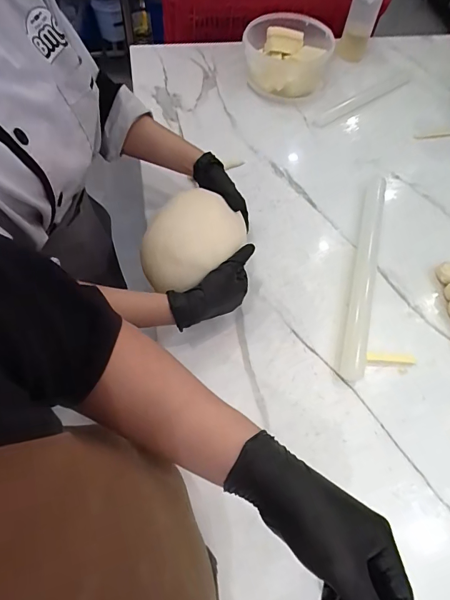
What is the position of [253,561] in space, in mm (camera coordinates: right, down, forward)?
(35, 321, 487)

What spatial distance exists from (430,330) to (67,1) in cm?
261.6

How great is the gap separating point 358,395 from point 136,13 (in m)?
2.348

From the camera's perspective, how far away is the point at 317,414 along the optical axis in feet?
1.899

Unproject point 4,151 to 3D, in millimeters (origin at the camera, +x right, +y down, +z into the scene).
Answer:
(-251, -169, 452)

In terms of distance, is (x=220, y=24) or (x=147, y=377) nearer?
(x=147, y=377)

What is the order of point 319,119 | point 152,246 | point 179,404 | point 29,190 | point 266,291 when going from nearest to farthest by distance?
point 179,404
point 29,190
point 152,246
point 266,291
point 319,119

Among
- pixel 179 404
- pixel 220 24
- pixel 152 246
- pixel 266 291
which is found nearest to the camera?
pixel 179 404

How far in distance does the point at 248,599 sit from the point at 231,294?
0.383 m

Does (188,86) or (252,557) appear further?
(188,86)

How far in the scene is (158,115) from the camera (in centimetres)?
82.1

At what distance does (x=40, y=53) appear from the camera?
1.731 ft

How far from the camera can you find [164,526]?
0.979 ft

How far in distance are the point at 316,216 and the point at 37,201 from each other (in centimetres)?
48.4

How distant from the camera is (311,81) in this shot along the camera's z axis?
0.889 metres

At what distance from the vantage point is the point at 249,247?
57.5 centimetres

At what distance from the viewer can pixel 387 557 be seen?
28.3 centimetres

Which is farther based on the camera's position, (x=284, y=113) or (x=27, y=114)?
(x=284, y=113)

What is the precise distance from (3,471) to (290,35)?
99.7 centimetres

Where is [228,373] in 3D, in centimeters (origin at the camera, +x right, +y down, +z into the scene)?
(0.6, 11.0, 59.2)

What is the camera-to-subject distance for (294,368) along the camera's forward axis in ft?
2.006

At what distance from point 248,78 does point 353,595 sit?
979mm

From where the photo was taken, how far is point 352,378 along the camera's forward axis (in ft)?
1.975
